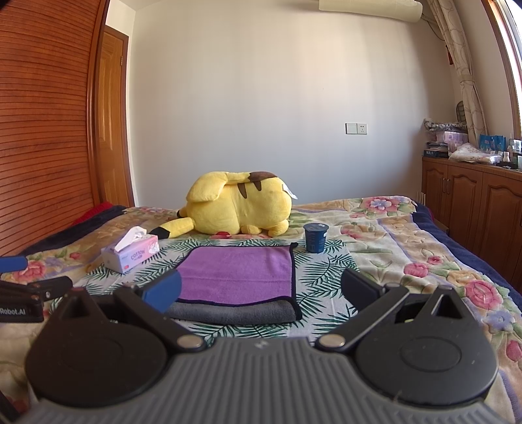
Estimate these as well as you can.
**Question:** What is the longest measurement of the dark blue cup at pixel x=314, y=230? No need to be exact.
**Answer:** 80mm

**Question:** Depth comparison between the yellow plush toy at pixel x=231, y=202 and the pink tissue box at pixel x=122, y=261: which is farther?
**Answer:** The yellow plush toy

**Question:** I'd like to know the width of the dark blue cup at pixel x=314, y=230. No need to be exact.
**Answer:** 53mm

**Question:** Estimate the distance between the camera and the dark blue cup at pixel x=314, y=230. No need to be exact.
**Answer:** 608mm

